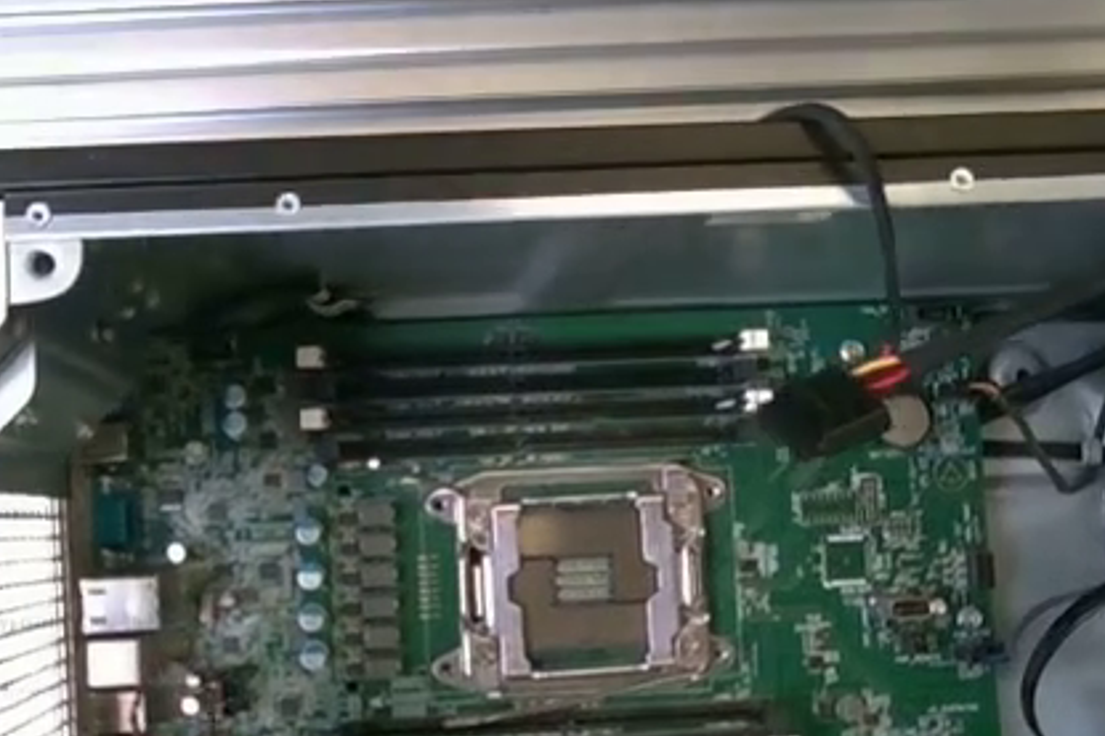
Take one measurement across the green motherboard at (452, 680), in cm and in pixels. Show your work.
Real span ≈ 28.9 cm
Edges: (146, 691), (990, 663)
Apparent span = √((990 − 146)² + (691 − 663)²) = 844 px
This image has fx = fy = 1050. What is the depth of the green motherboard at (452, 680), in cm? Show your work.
Distance = focal length × real span ÷ apparent span = 1050 × 28.9 ÷ 844 = 36.0 cm
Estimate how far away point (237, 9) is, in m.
0.38
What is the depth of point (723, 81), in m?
0.38
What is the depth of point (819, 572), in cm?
36.0
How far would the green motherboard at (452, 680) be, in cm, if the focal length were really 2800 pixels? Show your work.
Distance = focal length × real span ÷ apparent span = 2800 × 28.9 ÷ 844 = 95.9 cm
